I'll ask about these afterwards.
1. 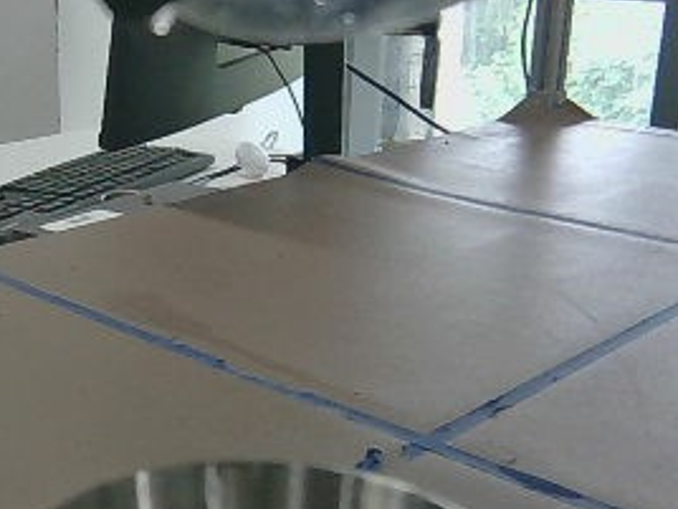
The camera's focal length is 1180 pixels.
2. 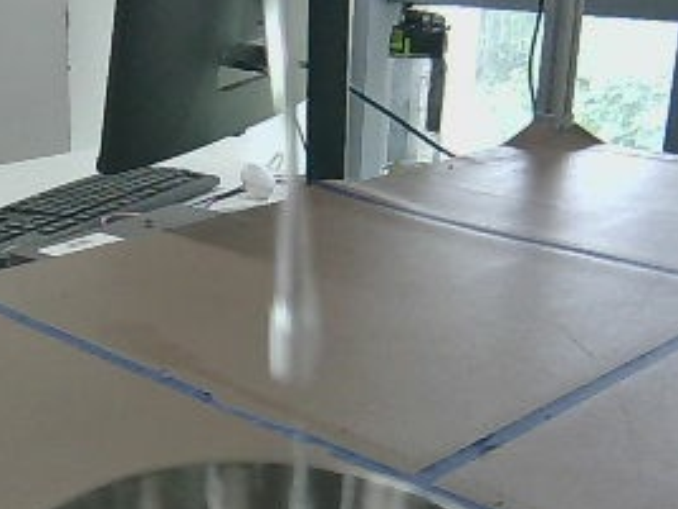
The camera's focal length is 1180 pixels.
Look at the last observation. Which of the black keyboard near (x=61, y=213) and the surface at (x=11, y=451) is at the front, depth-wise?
surface at (x=11, y=451)
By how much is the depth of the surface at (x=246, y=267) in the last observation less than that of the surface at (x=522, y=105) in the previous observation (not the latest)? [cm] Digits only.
49.0
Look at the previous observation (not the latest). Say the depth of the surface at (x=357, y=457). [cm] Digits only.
54.2
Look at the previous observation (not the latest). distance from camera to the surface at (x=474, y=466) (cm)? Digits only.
54.3
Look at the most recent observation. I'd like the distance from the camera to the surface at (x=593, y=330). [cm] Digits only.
76.7
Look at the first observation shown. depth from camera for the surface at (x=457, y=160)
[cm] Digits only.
114.8
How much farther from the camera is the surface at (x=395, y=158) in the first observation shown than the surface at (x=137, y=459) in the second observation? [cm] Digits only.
59.8
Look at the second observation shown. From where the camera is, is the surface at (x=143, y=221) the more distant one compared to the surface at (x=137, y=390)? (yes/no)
Yes.
